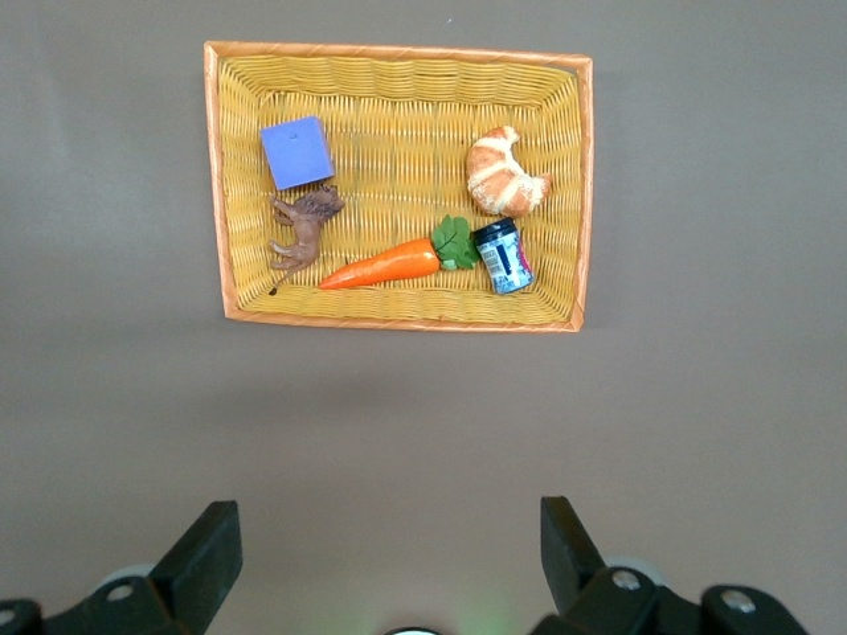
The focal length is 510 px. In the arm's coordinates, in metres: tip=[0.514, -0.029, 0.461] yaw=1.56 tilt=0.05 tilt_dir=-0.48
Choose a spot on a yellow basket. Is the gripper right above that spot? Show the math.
Yellow basket: pixel (397, 310)
Going straight down, the gripper lands at: (422, 312)
Offset right in the image ≈ -0.027 m
Offset up in the image ≈ 0.002 m
Image right, in the arm's axes = (cos(yaw), sin(yaw)) = (cos(1.56), sin(1.56)) = (0.011, 1.000)
Image up, in the arm's axes = (-sin(yaw), cos(yaw)) = (-1.000, 0.011)
Move = offset right × image right + offset up × image up = -0.027 × (0.011, 1.000) + 0.002 × (-1.000, 0.011) = (-0.002, -0.027) m
Goal = tip + move = (0.514, -0.029) + (-0.002, -0.027) = (0.512, -0.056) m
Distance to move = √((-0.002)² + (-0.027)²) = 0.027 m
Lined up (within 0.02 m)? 0.027 ≥ 0.02, so no
